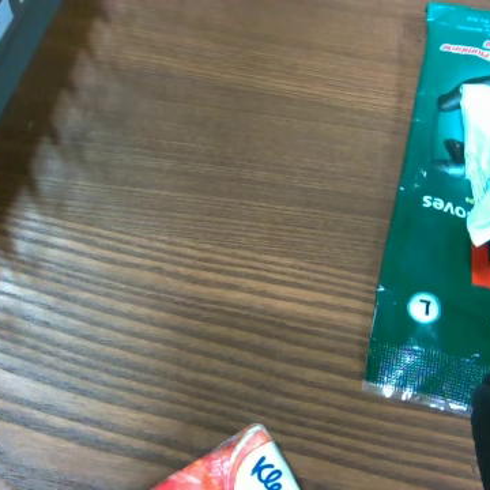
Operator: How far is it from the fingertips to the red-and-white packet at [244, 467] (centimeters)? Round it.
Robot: Roughly 9 centimeters
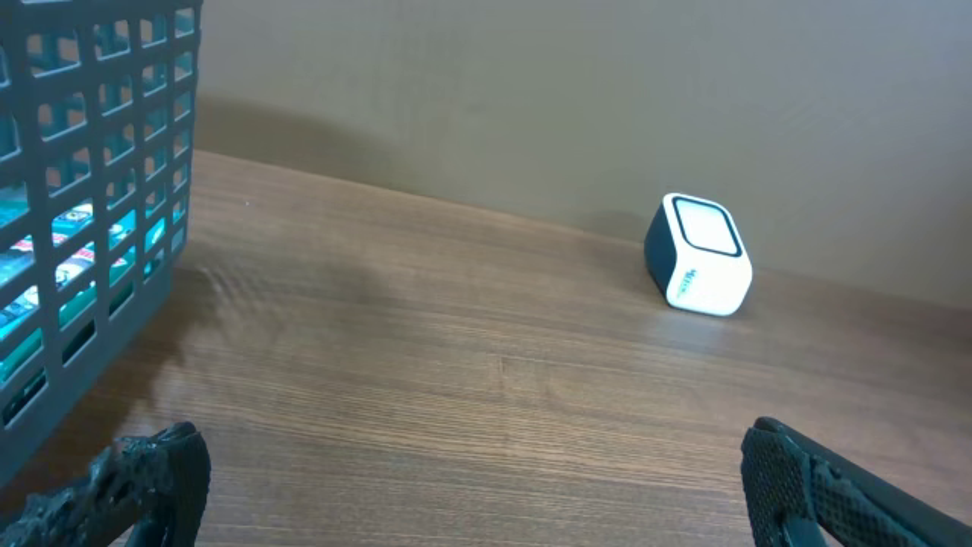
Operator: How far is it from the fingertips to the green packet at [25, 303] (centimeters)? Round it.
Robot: Roughly 22 centimeters
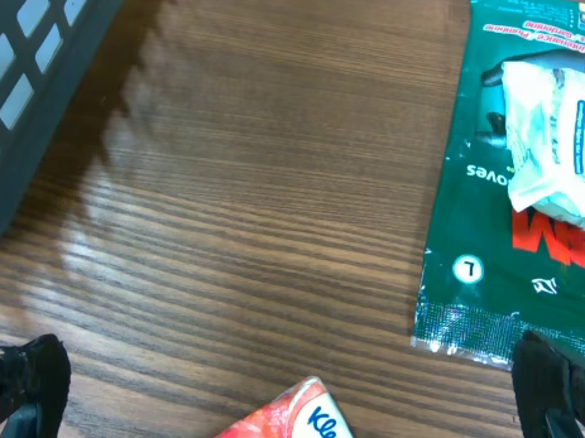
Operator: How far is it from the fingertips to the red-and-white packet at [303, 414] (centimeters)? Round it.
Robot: Roughly 10 centimeters
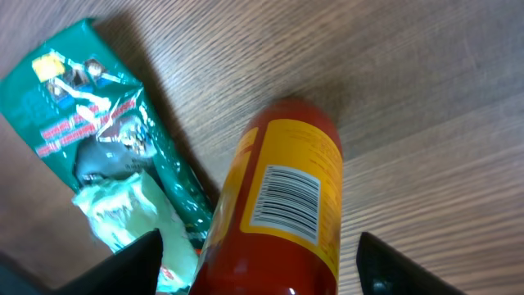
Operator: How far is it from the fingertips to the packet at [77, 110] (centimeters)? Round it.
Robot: Roughly 18 centimeters
